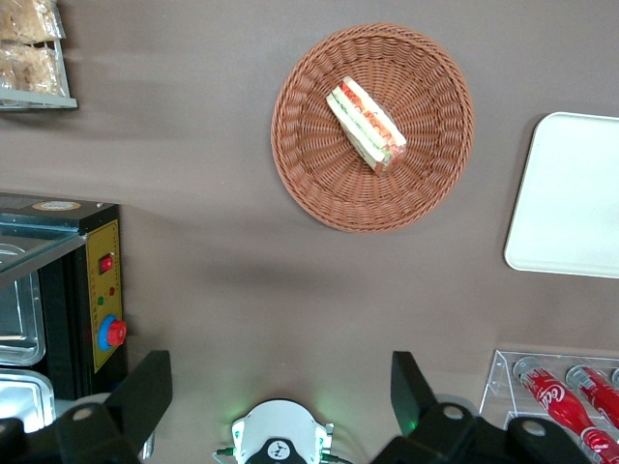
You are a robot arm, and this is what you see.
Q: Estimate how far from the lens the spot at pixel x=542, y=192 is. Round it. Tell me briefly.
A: Approximately 25in.
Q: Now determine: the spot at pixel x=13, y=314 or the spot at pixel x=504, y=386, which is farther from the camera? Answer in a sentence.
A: It's the spot at pixel x=504, y=386.
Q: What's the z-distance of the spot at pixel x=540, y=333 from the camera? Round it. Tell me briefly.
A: 28in or so.
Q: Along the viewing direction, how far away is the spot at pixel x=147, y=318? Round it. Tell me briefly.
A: Approximately 27in.
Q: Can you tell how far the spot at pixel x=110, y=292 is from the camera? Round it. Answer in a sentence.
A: It's roughly 24in from the lens.
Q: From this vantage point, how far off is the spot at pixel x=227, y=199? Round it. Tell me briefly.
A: About 24in.
